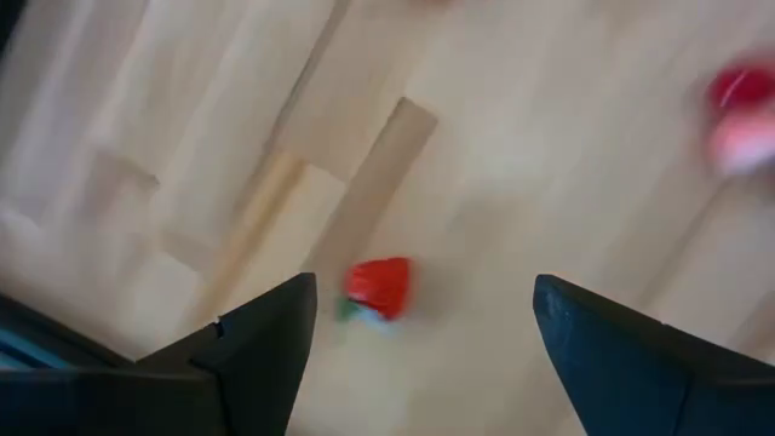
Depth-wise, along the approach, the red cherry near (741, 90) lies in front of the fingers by 3.6in.
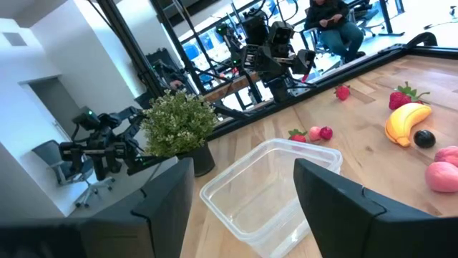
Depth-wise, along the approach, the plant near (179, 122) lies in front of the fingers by 14.9in.
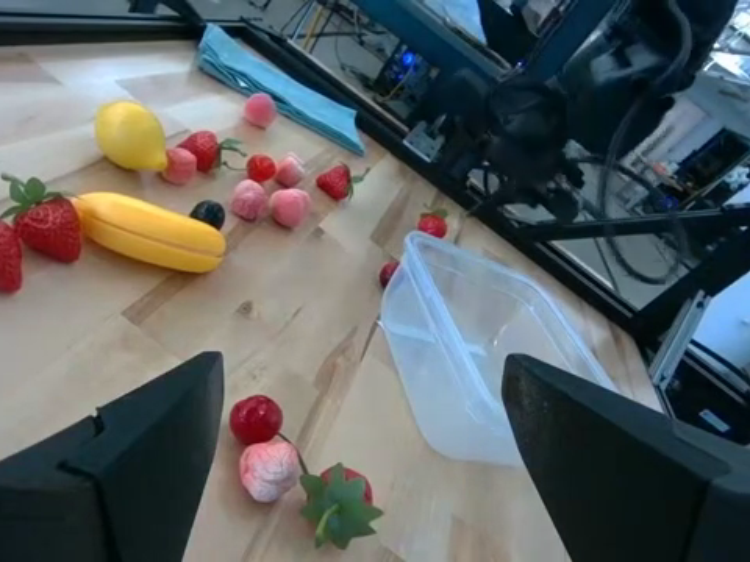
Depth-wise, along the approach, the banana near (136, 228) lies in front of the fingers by 8.9in.
